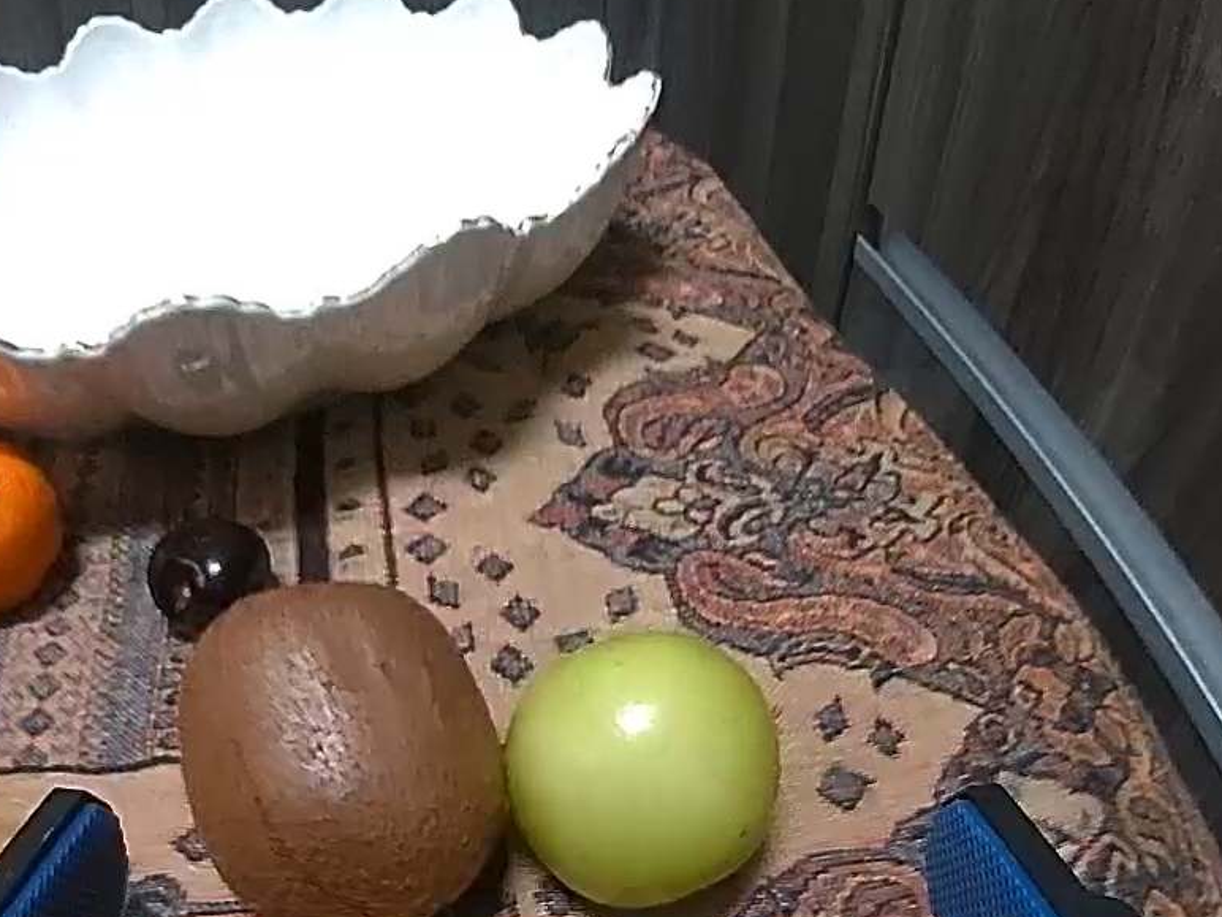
Starting your eye at the green apple in the image and moving it to the brown kiwi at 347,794, does your gaze move left or right? left
If we want the green apple and the brown kiwi less likely to touch, which way should the brown kiwi be nudged sideways in the picture, left or right? left
Turned upside down by a half turn, would the image show the white scalloped bowl at 223,222 in its left half? no
Which way should the gripper drift, right or left, to bump into the white scalloped bowl at 223,222? left
